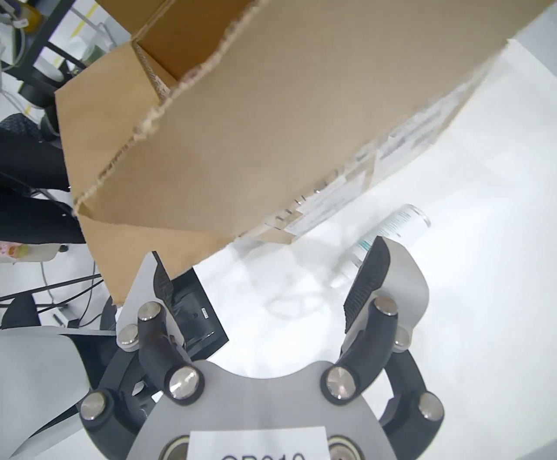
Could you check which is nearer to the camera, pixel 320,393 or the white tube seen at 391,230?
pixel 320,393

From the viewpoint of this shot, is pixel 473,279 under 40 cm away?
yes

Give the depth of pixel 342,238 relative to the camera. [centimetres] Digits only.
30.6

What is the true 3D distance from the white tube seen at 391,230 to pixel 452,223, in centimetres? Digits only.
7.5

